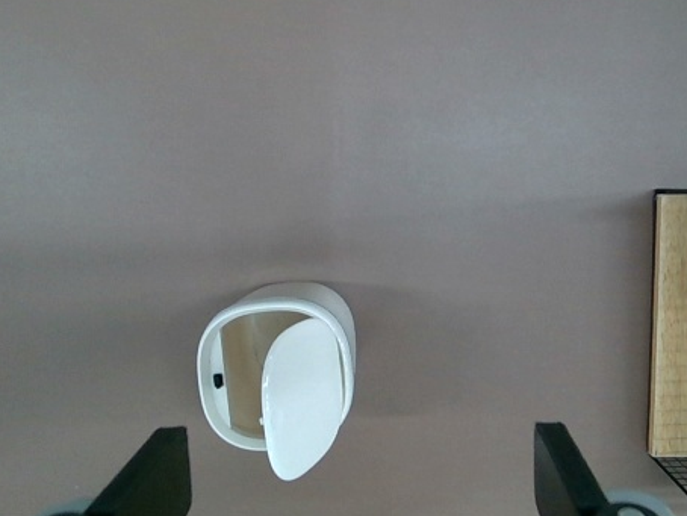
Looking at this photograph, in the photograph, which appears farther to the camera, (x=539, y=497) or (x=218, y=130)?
(x=218, y=130)

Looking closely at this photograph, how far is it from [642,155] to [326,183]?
0.346 meters

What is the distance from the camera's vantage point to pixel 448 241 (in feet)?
2.063

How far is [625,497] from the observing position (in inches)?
25.45

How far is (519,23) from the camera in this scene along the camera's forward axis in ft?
1.946

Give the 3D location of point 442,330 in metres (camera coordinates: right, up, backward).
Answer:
(0.110, -0.080, -0.642)

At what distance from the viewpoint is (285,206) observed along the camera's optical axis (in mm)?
640

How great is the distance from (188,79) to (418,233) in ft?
0.975

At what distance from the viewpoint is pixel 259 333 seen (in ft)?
1.773

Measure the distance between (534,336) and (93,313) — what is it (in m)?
0.486

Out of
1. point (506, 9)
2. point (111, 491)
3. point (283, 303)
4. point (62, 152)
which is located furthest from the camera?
point (62, 152)

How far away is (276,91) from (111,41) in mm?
184

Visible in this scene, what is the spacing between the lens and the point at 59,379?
0.685 m

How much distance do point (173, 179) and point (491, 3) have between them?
0.390m

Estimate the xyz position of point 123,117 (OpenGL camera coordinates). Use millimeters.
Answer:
(-235, 152, -643)

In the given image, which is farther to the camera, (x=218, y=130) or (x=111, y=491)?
(x=218, y=130)

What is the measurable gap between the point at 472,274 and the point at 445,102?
0.190 meters

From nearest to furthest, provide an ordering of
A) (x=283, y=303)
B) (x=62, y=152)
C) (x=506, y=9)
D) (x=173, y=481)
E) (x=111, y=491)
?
(x=111, y=491)
(x=173, y=481)
(x=283, y=303)
(x=506, y=9)
(x=62, y=152)

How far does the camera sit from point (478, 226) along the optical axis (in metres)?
0.624

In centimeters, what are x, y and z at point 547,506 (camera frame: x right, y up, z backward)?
(4.4, -5.4, -12.6)

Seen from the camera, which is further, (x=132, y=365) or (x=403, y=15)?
(x=132, y=365)

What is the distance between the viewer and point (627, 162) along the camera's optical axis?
0.601 m

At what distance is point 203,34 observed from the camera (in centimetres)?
62.5
